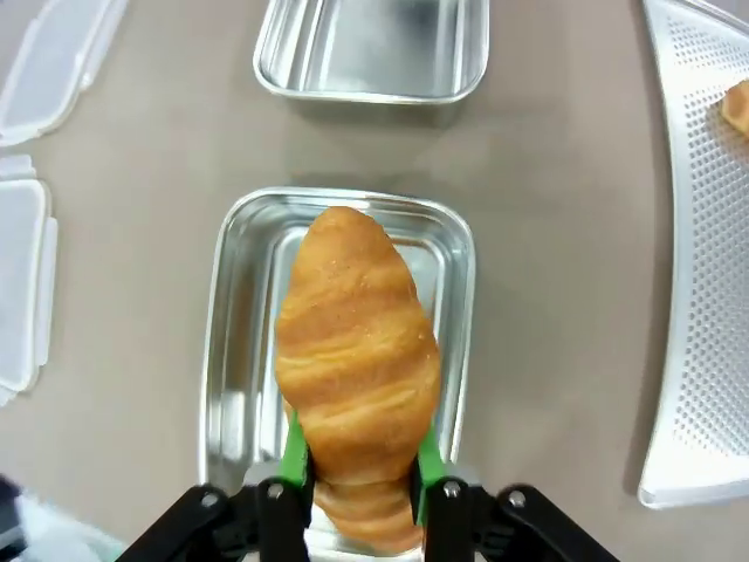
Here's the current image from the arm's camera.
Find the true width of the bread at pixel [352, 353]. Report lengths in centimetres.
About 5 cm, judging by the image.
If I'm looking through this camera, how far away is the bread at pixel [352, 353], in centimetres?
I'd estimate 11 cm.
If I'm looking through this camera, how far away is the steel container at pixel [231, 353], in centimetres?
Looks like 22 cm.
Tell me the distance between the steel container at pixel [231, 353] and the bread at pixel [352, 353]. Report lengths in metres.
~0.13 m
